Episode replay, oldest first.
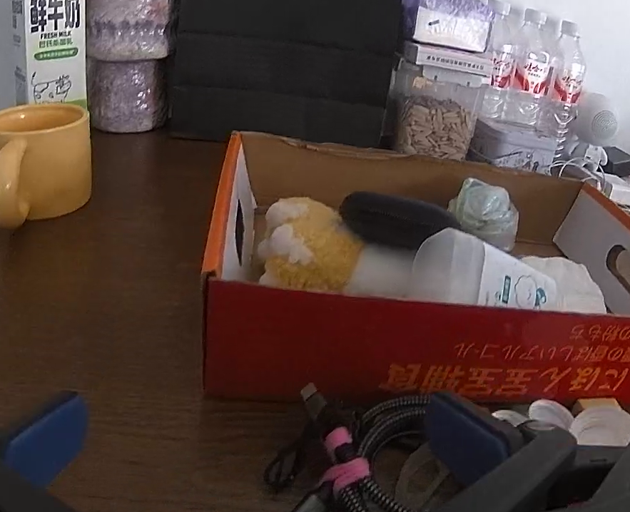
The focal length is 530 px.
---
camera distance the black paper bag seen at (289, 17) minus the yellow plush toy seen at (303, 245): 274 mm
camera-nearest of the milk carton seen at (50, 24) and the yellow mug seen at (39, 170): the yellow mug
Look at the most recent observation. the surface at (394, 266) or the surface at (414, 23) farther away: the surface at (414, 23)
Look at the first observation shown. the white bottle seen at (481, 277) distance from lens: 262 mm
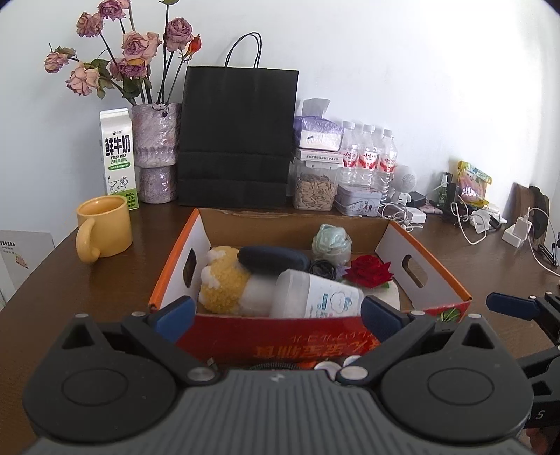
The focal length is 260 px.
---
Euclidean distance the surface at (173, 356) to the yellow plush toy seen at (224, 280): 198 mm
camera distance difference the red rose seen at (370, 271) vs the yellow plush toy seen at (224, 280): 40 mm
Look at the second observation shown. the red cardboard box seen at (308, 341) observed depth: 216 mm
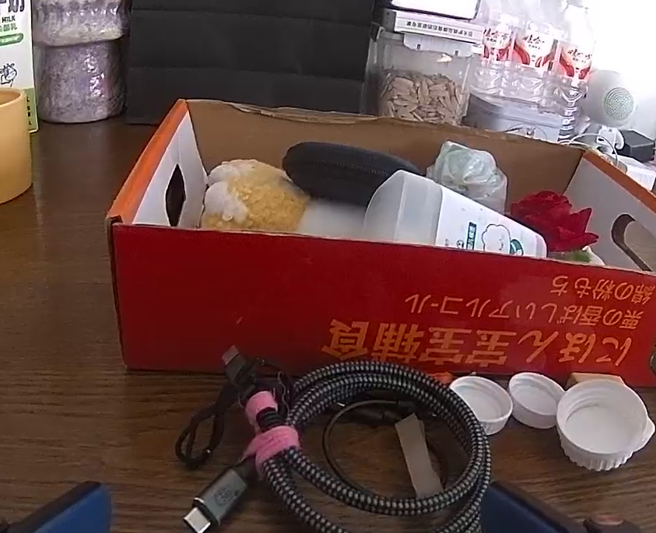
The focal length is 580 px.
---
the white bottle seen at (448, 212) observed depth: 254 mm
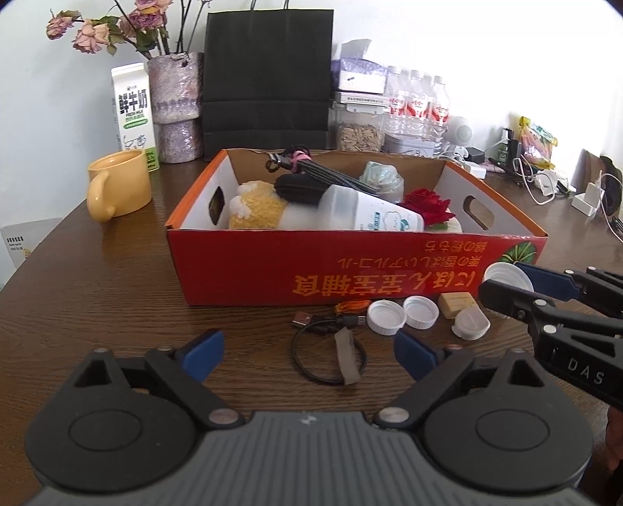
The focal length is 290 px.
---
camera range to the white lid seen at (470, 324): 200 mm
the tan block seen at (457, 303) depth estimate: 221 mm
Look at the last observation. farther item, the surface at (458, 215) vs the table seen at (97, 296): the surface at (458, 215)
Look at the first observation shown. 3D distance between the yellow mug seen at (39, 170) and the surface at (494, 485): 395 mm
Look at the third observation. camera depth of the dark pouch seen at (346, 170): 291 mm
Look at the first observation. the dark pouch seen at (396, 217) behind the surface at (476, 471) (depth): 188 mm
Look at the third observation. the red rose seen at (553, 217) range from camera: 325 mm
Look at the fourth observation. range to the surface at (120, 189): 333 mm
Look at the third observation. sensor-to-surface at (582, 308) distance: 246 mm
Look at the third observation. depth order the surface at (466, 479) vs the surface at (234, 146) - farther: the surface at (234, 146)
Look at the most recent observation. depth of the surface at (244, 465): 43 mm
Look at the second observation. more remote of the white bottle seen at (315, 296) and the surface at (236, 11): the surface at (236, 11)
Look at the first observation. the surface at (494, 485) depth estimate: 76 mm
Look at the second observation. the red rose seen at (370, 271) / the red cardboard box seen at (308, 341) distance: 131 mm
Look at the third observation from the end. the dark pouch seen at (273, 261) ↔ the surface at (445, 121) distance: 804 mm
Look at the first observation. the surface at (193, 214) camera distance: 439 mm
